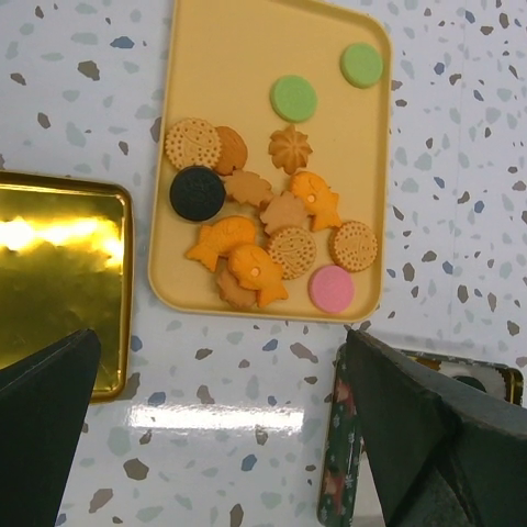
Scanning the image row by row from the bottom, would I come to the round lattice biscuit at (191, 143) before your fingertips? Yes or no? no
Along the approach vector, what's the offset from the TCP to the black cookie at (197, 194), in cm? 20.0
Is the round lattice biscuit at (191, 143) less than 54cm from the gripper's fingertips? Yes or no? yes
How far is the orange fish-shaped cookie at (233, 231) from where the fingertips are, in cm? 22.2
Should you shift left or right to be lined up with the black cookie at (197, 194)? left
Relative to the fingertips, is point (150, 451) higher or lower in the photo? lower
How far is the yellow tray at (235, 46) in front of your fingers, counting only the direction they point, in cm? 33.6
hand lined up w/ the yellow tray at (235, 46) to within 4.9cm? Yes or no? yes
